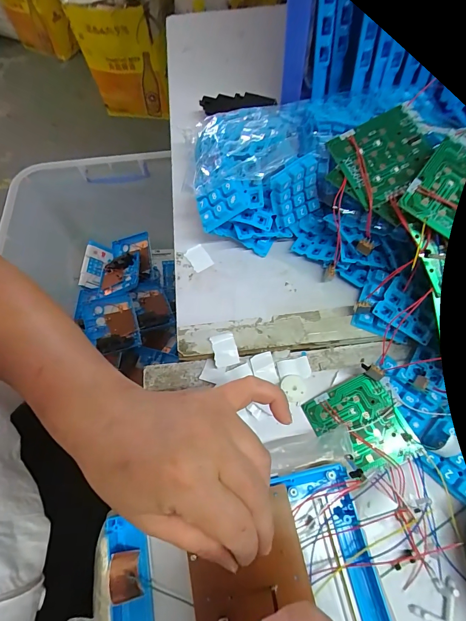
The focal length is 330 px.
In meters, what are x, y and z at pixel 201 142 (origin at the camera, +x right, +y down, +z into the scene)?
(-0.033, -0.175, 0.343)

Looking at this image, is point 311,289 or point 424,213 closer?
point 424,213

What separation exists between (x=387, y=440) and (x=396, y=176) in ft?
0.69

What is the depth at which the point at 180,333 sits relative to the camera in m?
0.30

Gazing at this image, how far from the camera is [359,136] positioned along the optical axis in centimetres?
28.0

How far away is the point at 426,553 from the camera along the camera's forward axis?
24.0 cm

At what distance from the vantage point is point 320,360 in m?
0.30

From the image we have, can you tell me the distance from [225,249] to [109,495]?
239 mm

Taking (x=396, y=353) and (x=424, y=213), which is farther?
(x=396, y=353)

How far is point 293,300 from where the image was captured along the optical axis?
0.32 m

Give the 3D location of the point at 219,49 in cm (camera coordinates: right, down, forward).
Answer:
(-2.4, -46.1, 57.9)

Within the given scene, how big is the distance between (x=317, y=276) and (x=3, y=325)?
0.27 meters

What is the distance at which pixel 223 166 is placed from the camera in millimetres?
302

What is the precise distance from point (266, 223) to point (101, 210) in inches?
36.81

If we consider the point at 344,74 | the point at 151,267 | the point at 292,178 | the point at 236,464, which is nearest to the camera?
the point at 236,464

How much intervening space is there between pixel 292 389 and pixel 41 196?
1.09 metres

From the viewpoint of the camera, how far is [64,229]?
3.561ft

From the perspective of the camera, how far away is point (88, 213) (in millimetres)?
1091

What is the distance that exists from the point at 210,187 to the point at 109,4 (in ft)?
4.09

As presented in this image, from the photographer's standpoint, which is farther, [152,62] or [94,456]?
[152,62]

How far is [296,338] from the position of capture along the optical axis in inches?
11.66

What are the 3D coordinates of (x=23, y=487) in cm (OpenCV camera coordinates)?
(-15.7, 13.3, 24.5)

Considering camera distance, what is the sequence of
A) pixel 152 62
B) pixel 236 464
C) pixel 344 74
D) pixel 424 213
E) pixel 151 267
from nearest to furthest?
pixel 236 464 → pixel 424 213 → pixel 344 74 → pixel 151 267 → pixel 152 62
